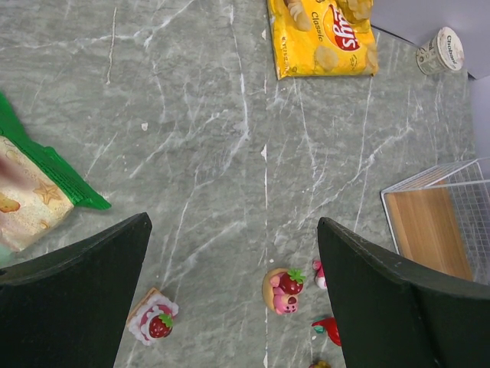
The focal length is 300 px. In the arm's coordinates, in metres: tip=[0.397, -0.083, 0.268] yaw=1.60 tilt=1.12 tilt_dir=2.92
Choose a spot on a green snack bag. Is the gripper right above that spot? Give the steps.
Green snack bag: at (41, 188)
Spot straight below the gripper: (146, 232)
Gap right in the image ≈ -0.104 m
Gap up in the image ≈ 0.032 m
Image right, in the arm's axes = (cos(yaw), sin(yaw)) = (cos(1.60), sin(1.60)) = (-0.029, 1.000)
Image up, in the arm's axes = (-sin(yaw), cos(yaw)) = (-1.000, -0.029)
Move = gap right × image right + gap up × image up = -0.104 × (-0.029, 1.000) + 0.032 × (-1.000, -0.029) = (-0.029, -0.105) m
New position = tip + move = (0.397, -0.083) + (-0.029, -0.105) = (0.368, -0.188) m
Length of the move = √((-0.029)² + (-0.105)²) = 0.109 m
Lined up (within 0.02 m)? 0.109 ≥ 0.02, so no
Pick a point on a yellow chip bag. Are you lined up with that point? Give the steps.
Yellow chip bag: at (315, 41)
Spot straight below the gripper: (146, 232)
Gap right in the image ≈ 0.239 m
Gap up in the image ≈ 0.317 m
Image right, in the arm's axes = (cos(yaw), sin(yaw)) = (cos(1.60), sin(1.60)) = (-0.029, 1.000)
Image up, in the arm's axes = (-sin(yaw), cos(yaw)) = (-1.000, -0.029)
Move = gap right × image right + gap up × image up = 0.239 × (-0.029, 1.000) + 0.317 × (-1.000, -0.029) = (-0.324, 0.230) m
New position = tip + move = (0.397, -0.083) + (-0.324, 0.230) = (0.073, 0.147) m
Length of the move = √((-0.324)² + 0.230²) = 0.397 m
Lined up (within 0.02 m)? 0.397 ≥ 0.02, so no
